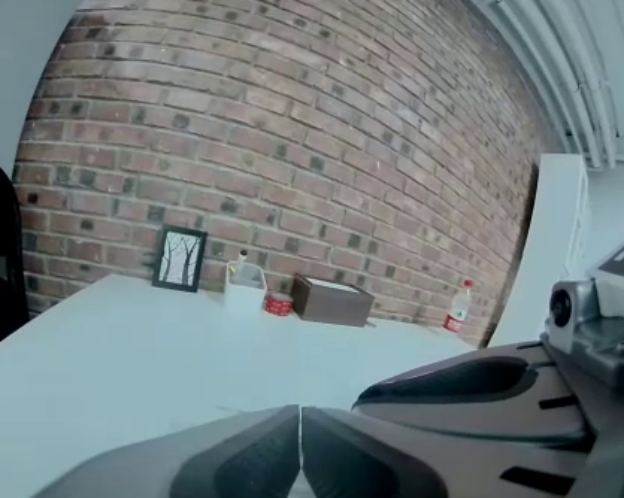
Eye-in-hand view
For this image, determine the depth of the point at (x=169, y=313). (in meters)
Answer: around 0.360 meters
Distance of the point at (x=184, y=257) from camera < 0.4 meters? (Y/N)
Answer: N
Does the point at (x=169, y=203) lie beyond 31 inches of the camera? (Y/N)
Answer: N
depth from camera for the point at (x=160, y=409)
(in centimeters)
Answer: around 16.0 centimeters
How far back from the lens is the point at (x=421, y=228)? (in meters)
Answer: around 0.793 meters
